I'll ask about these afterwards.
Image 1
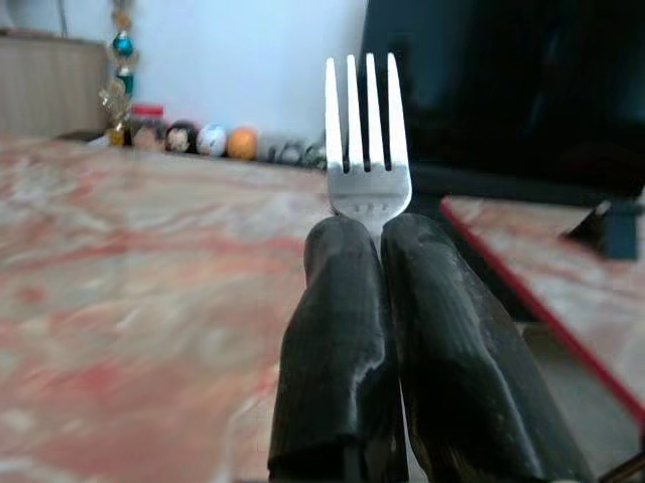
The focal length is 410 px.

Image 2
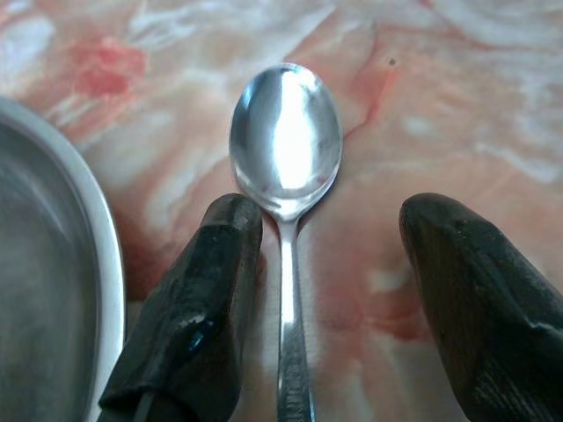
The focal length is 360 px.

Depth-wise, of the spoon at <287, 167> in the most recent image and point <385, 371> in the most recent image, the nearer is point <385, 371> in the most recent image.
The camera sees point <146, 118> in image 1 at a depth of 1.27 meters.
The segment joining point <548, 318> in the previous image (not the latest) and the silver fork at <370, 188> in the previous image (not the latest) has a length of 0.40 meters.
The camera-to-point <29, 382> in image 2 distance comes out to 0.09 meters.
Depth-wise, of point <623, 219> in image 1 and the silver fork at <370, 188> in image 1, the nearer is the silver fork at <370, 188> in image 1.
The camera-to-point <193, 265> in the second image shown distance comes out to 0.06 meters.
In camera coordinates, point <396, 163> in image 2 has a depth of 0.13 meters.
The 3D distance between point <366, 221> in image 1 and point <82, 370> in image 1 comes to 0.26 meters.
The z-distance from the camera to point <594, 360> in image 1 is 0.36 meters.
